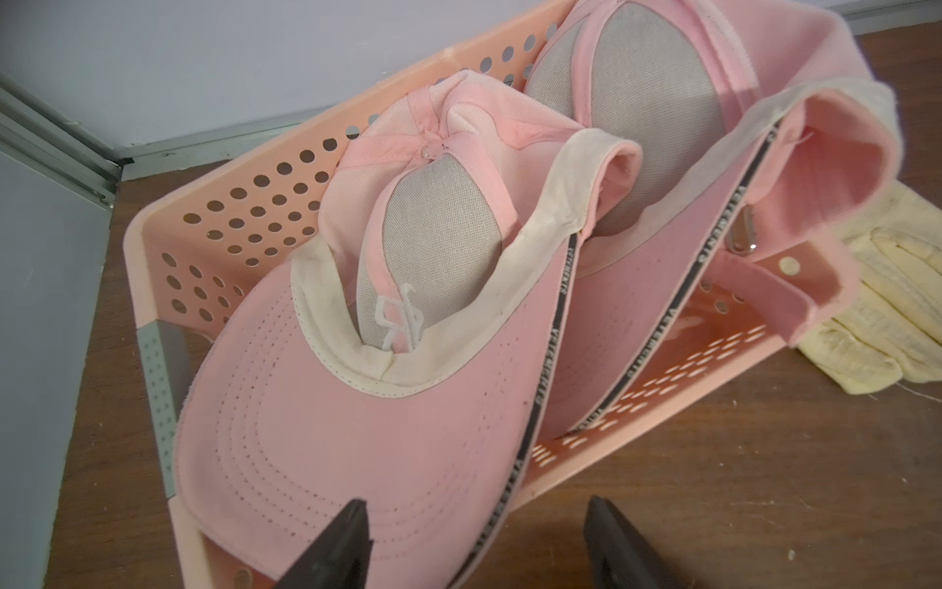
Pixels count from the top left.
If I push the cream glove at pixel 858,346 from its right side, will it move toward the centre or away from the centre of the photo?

toward the centre

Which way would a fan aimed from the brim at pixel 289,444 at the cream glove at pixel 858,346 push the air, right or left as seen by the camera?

right

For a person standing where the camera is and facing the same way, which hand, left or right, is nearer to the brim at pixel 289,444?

left

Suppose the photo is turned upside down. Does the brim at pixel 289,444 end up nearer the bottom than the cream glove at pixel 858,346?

no

